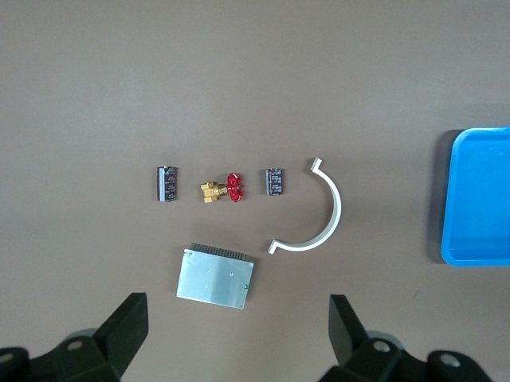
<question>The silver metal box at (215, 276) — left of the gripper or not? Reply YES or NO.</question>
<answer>YES</answer>
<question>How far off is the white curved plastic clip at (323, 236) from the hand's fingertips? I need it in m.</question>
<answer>0.437 m</answer>
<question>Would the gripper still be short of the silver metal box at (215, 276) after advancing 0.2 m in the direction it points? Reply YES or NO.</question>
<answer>YES</answer>
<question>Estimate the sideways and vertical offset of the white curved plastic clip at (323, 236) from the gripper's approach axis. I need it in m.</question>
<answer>right by 0.133 m and down by 0.054 m</answer>
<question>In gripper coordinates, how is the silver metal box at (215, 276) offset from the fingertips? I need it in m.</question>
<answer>left by 0.068 m, down by 0.126 m and forward by 0.399 m</answer>
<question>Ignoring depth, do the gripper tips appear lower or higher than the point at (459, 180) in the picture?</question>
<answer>lower</answer>
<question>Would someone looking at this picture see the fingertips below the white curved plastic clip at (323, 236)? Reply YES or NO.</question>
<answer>YES</answer>
